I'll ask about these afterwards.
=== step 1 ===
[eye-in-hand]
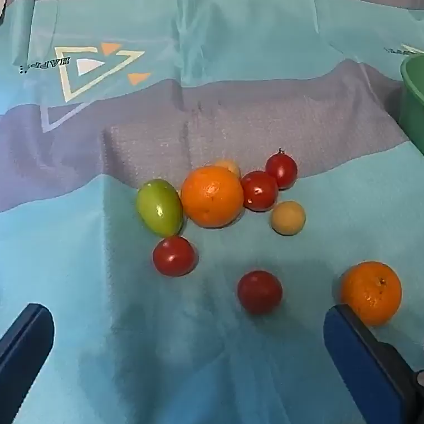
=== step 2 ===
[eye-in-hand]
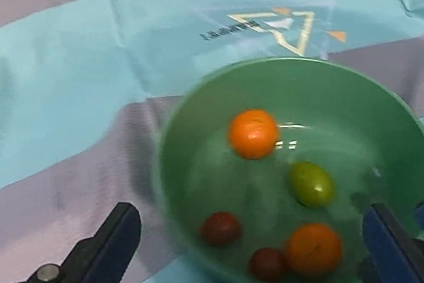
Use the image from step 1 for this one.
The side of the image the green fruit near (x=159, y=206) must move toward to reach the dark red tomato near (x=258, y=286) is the right.
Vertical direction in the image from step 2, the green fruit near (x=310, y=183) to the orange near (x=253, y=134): up.
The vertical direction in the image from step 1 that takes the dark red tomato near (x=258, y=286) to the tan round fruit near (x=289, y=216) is up.
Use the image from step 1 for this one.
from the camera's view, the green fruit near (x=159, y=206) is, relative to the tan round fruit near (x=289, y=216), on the left.
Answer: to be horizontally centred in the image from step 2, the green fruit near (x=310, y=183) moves left.
